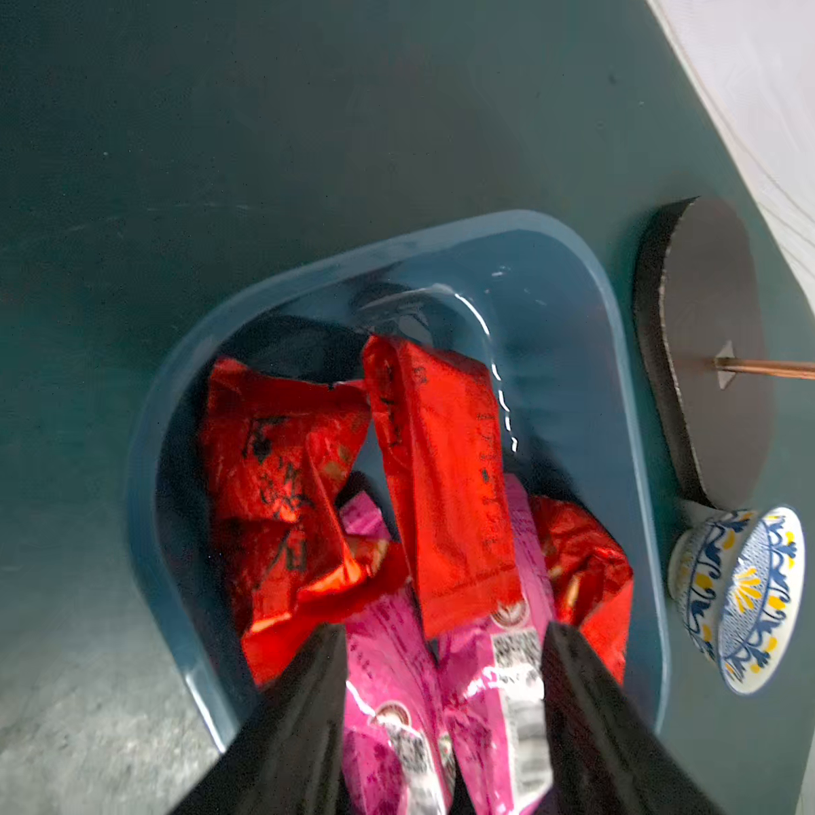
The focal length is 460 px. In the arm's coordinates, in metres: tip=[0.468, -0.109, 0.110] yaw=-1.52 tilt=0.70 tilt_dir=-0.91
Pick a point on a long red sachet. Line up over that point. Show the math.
Long red sachet: at (437, 479)
Going straight down, the gripper lands at: (361, 573)
Error right in the picture: about 0.029 m
Error up in the picture: about 0.021 m
Picture right, in the arm's axes = (cos(yaw), sin(yaw)) = (cos(-1.52), sin(-1.52)) = (0.051, -0.999)
Picture up, in the arm's axes = (-sin(yaw), cos(yaw)) = (0.999, 0.051)
Move = error right * picture right + error up * picture up = 0.029 * (0.051, -0.999) + 0.021 * (0.999, 0.051) = (0.022, -0.028) m
Target = tip + move = (0.468, -0.109) + (0.022, -0.028) = (0.490, -0.137) m
Length of the move = sqrt(0.022^2 + (-0.028)^2) = 0.036 m
Lined up to begin with (within 0.02 m)? 0.036 >= 0.02, so no
